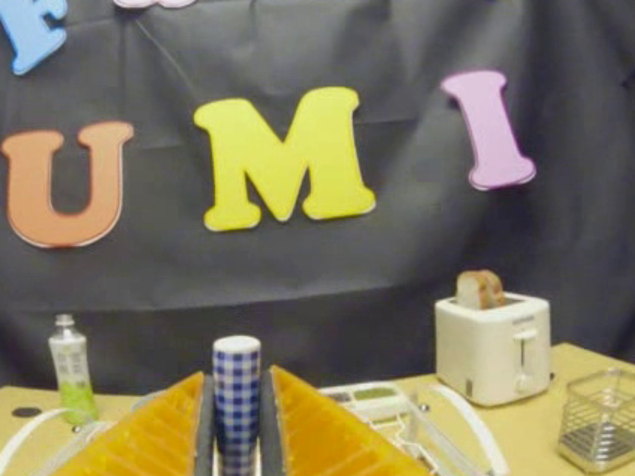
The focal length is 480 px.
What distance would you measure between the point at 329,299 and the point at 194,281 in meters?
0.267

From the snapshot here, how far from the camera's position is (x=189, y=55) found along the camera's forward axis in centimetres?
97.6

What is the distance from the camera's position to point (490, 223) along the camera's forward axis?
3.270 feet

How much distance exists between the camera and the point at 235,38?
0.992 meters

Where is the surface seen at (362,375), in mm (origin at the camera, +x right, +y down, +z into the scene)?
(97, 316, 929)

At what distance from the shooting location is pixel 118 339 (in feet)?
2.939

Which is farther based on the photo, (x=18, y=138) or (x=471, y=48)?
(x=471, y=48)

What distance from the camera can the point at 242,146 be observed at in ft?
3.192

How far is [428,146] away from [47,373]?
98.9 cm

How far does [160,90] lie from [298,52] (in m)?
0.323

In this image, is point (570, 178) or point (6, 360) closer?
point (6, 360)

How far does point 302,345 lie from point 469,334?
0.355 meters

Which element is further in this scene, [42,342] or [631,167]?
[631,167]

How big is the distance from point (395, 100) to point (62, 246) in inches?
31.72

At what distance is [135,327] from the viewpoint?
90.2 centimetres

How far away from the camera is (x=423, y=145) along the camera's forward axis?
100.6 centimetres

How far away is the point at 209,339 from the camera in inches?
36.02

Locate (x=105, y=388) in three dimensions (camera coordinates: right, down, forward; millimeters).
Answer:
(-418, 371, 880)

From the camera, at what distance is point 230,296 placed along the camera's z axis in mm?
930

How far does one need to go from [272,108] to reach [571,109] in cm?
73.5

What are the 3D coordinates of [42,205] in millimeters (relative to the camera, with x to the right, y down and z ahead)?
(-578, -68, 901)
